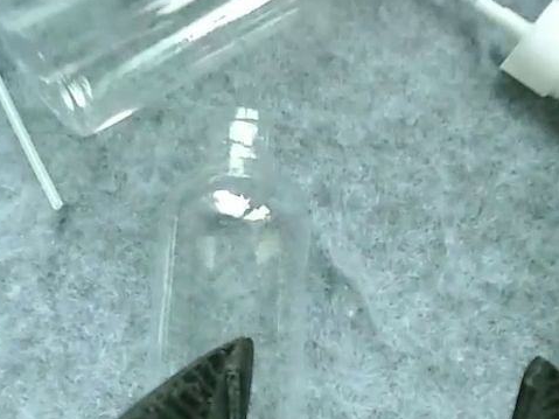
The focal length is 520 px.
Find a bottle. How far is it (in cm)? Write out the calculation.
Position in the image: (232, 245)
Endpoints: (157, 320), (303, 324)
Apparent size = √((303 − 157)² + (324 − 320)²) = 146 px
Actual size ≈ 4.5 cm
Distance from the camera = focal length × actual size / apparent size = 520 × 4.5 / 146 = 16.0 cm
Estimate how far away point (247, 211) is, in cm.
16.7
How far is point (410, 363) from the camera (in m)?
0.163
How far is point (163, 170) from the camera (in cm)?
16.8
